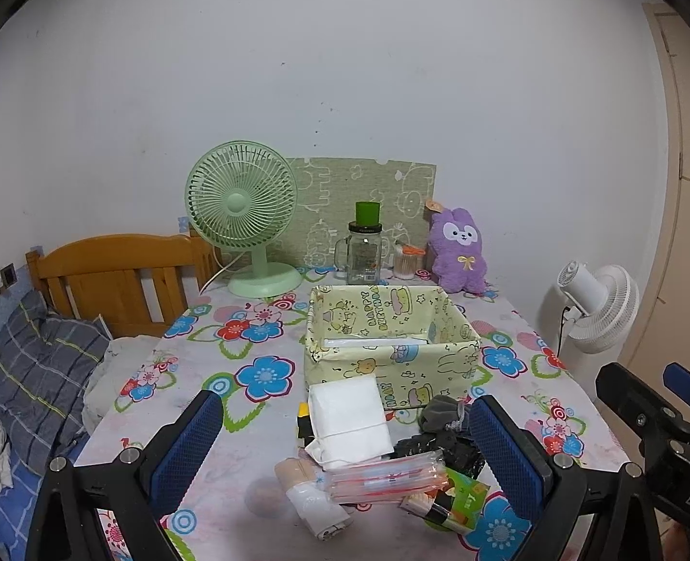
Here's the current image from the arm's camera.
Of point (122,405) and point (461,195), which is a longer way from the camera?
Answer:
point (461,195)
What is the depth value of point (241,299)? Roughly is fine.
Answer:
60 cm
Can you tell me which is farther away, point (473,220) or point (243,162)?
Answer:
point (473,220)
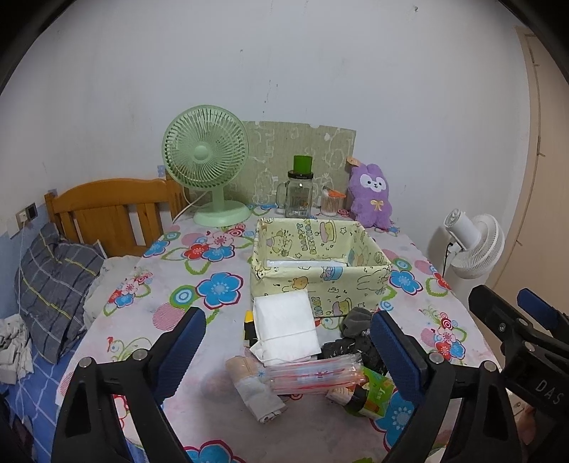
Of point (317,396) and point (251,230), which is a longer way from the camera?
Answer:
point (251,230)
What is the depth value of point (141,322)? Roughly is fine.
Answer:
28 cm
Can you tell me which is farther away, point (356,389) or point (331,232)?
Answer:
point (331,232)
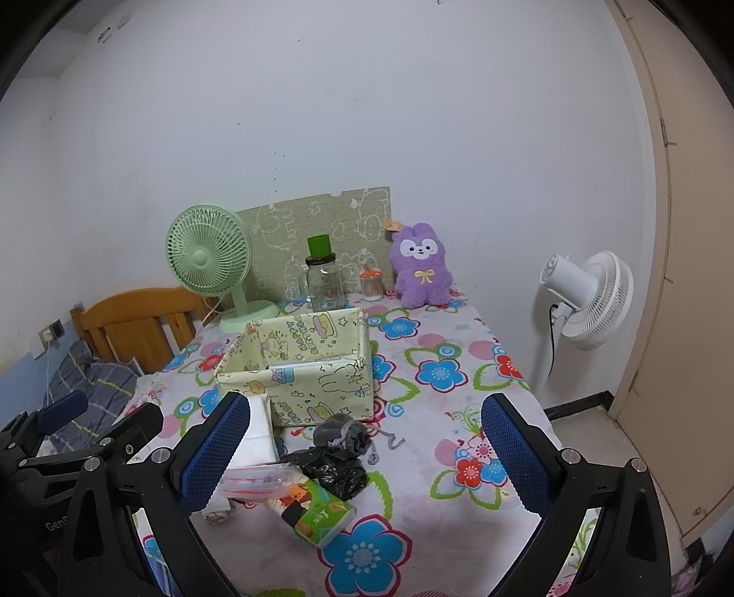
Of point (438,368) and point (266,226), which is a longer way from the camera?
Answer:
point (266,226)
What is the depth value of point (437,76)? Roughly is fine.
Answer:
54 cm
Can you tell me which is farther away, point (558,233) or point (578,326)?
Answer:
point (558,233)
